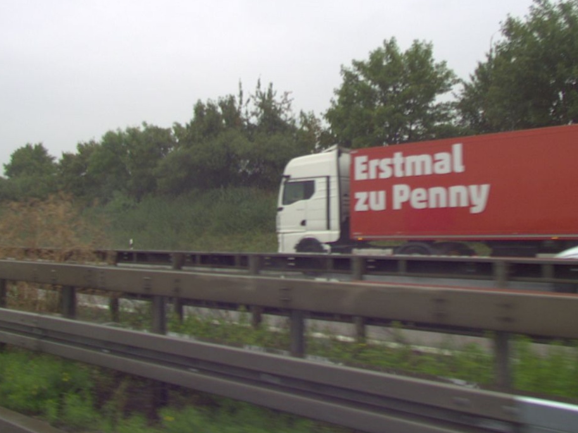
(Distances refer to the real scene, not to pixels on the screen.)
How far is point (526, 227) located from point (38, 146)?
6433 cm

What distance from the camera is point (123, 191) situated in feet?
166

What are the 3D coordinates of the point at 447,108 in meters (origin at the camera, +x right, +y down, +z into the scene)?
(8.58, -5.71, 34.59)

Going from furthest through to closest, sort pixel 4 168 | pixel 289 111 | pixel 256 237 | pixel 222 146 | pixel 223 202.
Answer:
pixel 4 168, pixel 289 111, pixel 222 146, pixel 223 202, pixel 256 237

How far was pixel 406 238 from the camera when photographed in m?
18.9

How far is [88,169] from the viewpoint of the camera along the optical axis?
5237 cm

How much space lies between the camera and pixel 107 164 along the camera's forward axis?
50899mm

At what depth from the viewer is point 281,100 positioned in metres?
46.7

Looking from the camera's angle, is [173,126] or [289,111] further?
[173,126]

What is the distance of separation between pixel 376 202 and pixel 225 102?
3046 centimetres

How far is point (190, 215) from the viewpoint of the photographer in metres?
40.4

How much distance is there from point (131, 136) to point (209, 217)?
16.4 m

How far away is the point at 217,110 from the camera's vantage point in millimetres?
45991

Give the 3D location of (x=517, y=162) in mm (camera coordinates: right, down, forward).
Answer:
(5473, -1258, 15345)

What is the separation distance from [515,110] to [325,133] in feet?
42.9

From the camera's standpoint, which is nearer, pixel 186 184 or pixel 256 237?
pixel 256 237

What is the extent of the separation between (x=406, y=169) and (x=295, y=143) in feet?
76.8

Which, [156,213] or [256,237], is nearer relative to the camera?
[256,237]

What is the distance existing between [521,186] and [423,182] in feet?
8.49

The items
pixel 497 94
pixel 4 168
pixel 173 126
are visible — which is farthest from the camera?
pixel 4 168

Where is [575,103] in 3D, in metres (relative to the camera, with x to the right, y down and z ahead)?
(13.29, -5.08, 29.81)

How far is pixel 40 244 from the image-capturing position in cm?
834

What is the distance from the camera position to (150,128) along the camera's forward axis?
51763 mm
